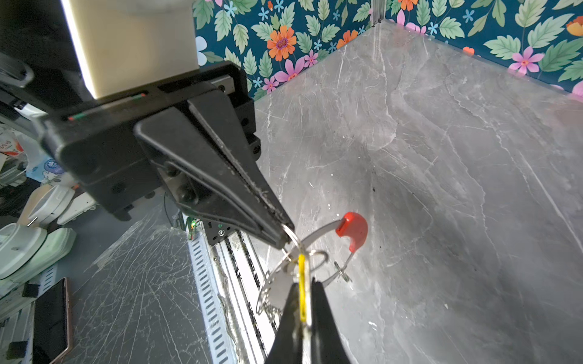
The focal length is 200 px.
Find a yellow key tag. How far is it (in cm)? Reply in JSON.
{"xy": [302, 257], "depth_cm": 9.4}
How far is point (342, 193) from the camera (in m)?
0.43
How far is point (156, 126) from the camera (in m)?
0.09
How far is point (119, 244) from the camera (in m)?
0.50
